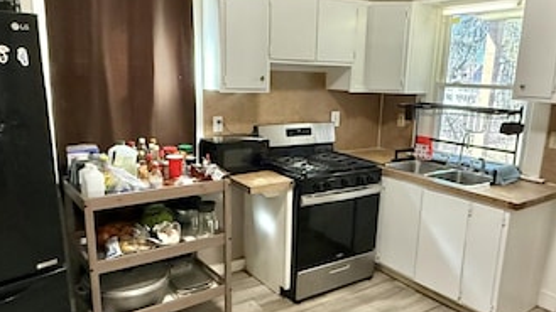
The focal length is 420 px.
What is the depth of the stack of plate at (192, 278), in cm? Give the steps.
Opposite edges: (169, 279), (215, 280)
Physical span ≈ 29.3 cm
Span in pixels = sqrt((215 - 169)^2 + (280 - 279)^2) = 46 px
Distance from the camera = focal length * physical span / span in pixels = 420 * 29.3 / 46 = 267.5 cm
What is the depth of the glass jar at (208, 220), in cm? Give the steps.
Opposite edges: (208, 200), (210, 235)
Physical span ≈ 21.9 cm
Span in pixels = sqrt((210 - 208)^2 + (235 - 200)^2) = 35 px
Distance from the camera = focal length * physical span / span in pixels = 420 * 21.9 / 35 = 262.8 cm
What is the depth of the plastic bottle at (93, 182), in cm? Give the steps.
Opposite edges: (90, 161), (90, 198)
Physical span ≈ 17.9 cm
Span in pixels = 198 - 161 = 37 px
Distance from the camera = focal length * physical span / span in pixels = 420 * 17.9 / 37 = 203.2 cm
